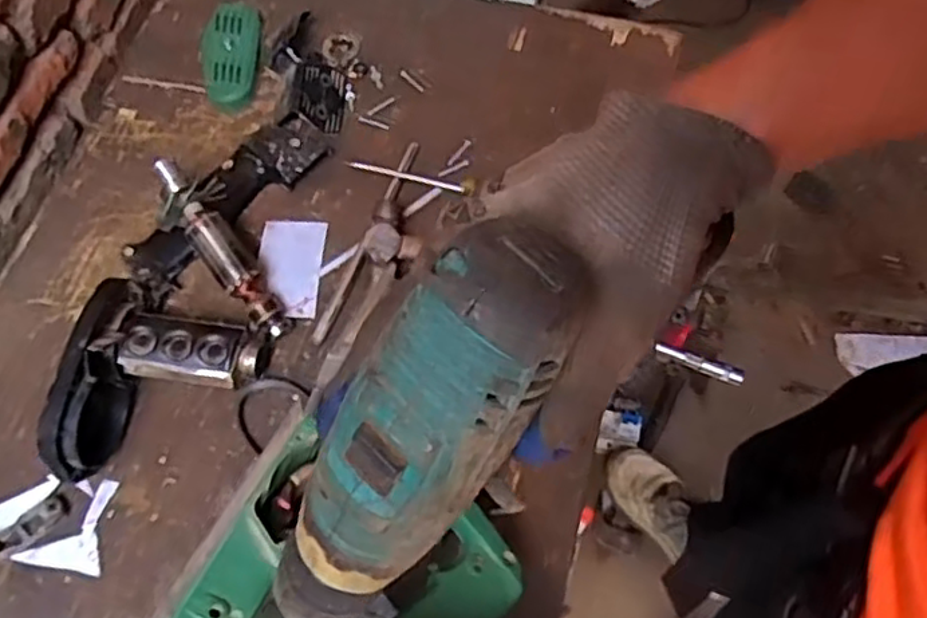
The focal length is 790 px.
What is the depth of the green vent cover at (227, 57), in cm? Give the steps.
Edge pixels: (234, 3), (225, 111)
True size ≈ 9.6 cm
Size in the image = √((234 - 225)² + (111 - 3)²) = 108 px
Distance = focal length × true size / size in the image = 790 × 9.6 / 108 = 70.2 cm
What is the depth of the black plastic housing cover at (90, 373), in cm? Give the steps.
Edge pixels: (131, 281), (60, 483)
True size ≈ 14.6 cm
Size in the image = √((131 - 60)² + (483 - 281)²) = 214 px
Distance = focal length × true size / size in the image = 790 × 14.6 / 214 = 53.9 cm
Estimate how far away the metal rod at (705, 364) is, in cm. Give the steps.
Edge pixels: (654, 350), (743, 380)
True size ≈ 6.8 cm
Size in the image = √((743 - 654)² + (380 - 350)²) = 94 px
Distance = focal length × true size / size in the image = 790 × 6.8 / 94 = 57.1 cm
